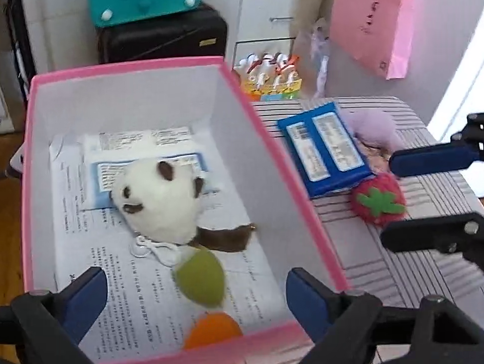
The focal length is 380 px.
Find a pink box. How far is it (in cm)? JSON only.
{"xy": [164, 93], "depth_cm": 40.2}
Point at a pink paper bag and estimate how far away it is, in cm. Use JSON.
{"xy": [373, 11], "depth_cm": 91.6}
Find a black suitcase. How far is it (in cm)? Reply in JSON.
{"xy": [197, 32], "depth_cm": 95.4}
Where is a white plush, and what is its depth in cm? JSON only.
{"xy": [156, 195], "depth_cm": 30.9}
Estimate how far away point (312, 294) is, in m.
0.118
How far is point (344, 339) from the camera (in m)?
0.076
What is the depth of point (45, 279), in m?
0.264
